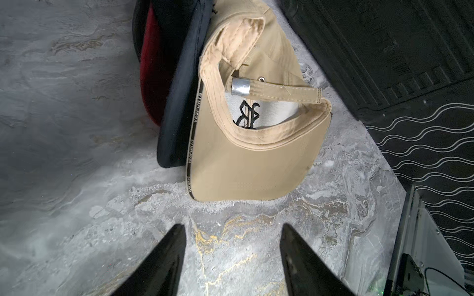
is the strap near (255, 89) too far away for the fingertips if they can only reach 13 inches? Answer in JSON.
Answer: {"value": false}
Based on the image, should the gripper go right or left to steer clear of the tan cap near (262, 118)? Answer in JSON.
Answer: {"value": "left"}
Which vertical image direction gets the gripper lined up with the tan cap near (262, 118)? Answer in JSON.
Answer: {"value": "up"}
